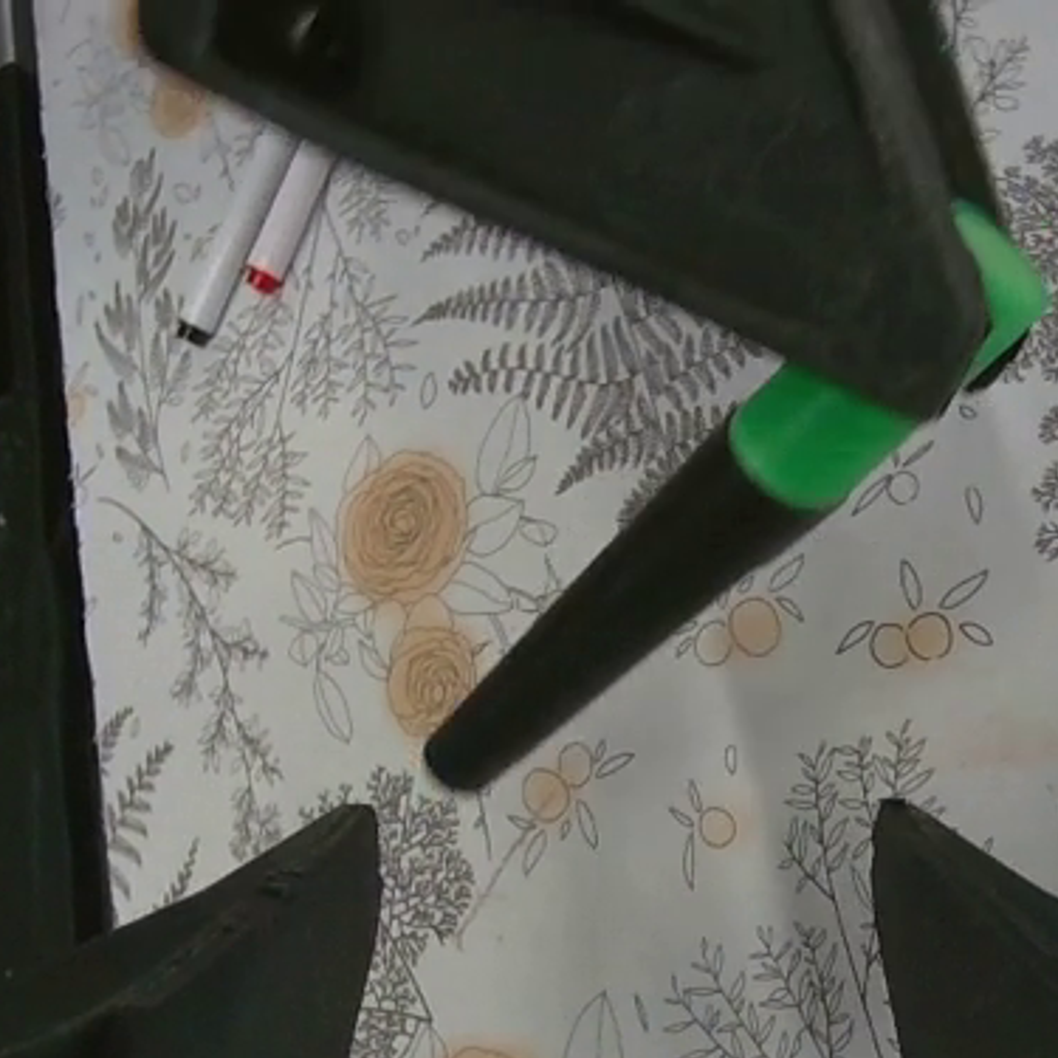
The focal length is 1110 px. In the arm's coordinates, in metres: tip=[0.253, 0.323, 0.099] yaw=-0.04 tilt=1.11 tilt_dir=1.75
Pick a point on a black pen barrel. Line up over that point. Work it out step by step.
Black pen barrel: pixel (593, 627)
Spot straight below the gripper: (800, 856)
Gap right in the picture ≈ 0.002 m
Gap up in the picture ≈ 0.025 m
Picture right, in the arm's axes = (cos(yaw), sin(yaw)) = (cos(-0.04), sin(-0.04)) = (0.999, -0.040)
Picture up, in the arm's axes = (-sin(yaw), cos(yaw)) = (0.040, 0.999)
Move = gap right * picture right + gap up * picture up = 0.002 * (0.999, -0.040) + 0.025 * (0.040, 0.999) = (0.003, 0.025) m
New position = tip + move = (0.253, 0.323) + (0.003, 0.025) = (0.256, 0.348) m
Length of the move = sqrt(0.003^2 + 0.025^2) = 0.025 m
Lined up to begin with (within 0.02 m)? 0.025 >= 0.02, so no
